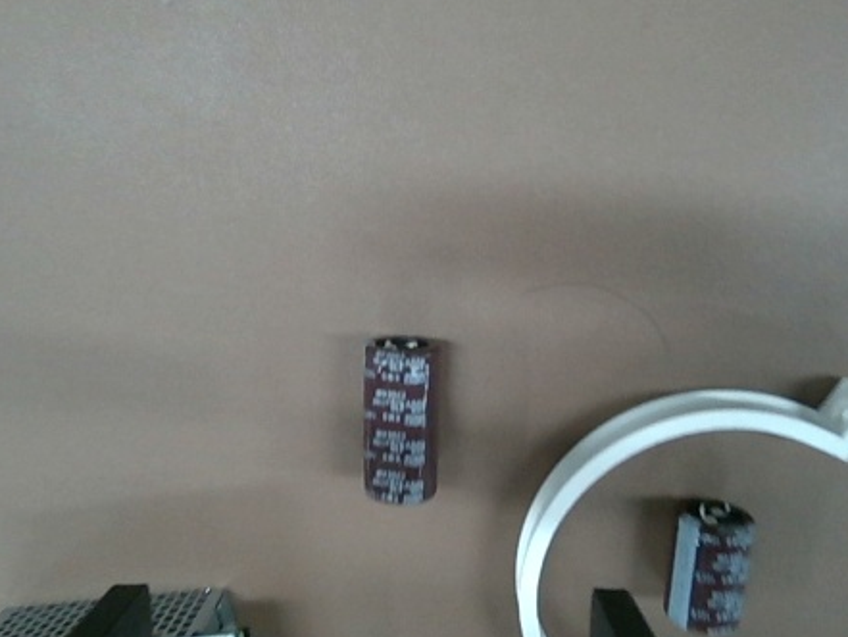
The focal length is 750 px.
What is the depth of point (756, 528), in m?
0.313
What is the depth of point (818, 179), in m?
0.280
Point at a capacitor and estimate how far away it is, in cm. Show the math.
Position in the image: (704, 603)
Edge pixels: (701, 631), (719, 501)
Size in pixels = sqrt((719 - 701)**2 + (631 - 501)**2) = 131 px
Physical size ~ 5.2 cm
Distance = focal length * physical size / size in pixels = 750 * 5.2 / 131 = 29.8 cm
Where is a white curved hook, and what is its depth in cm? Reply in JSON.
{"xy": [841, 426], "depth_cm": 28.1}
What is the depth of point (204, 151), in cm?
29.0
